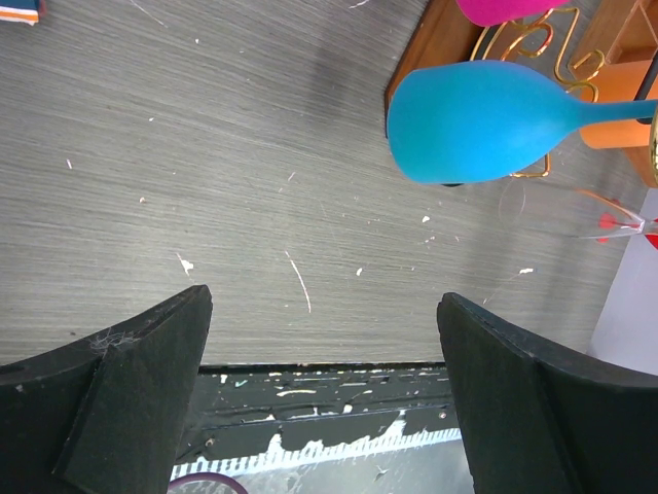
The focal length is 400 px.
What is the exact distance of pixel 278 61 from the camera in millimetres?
356

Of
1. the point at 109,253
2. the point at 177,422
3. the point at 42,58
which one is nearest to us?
the point at 177,422

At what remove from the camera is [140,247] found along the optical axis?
13.47 inches

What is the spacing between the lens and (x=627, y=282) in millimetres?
784

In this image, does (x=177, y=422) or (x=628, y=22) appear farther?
(x=628, y=22)

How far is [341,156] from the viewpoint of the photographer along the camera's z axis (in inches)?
16.20

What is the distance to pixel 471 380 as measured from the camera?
11.5 cm

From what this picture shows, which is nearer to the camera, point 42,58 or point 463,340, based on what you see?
point 463,340

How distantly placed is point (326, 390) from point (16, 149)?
0.38m

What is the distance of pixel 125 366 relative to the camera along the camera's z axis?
8.7 centimetres

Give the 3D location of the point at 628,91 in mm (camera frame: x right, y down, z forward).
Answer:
(375, -198, 499)

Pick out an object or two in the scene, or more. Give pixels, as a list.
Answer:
- clear glass (560,211)
- blue glass (478,117)

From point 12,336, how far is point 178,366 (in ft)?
0.94

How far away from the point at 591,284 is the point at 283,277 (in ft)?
1.98

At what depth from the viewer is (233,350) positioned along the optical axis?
1.348 ft

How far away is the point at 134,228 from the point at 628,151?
0.74 metres

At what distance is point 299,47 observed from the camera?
36.1 cm

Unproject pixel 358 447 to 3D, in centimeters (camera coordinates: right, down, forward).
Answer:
(3.9, 26.4, 53.4)
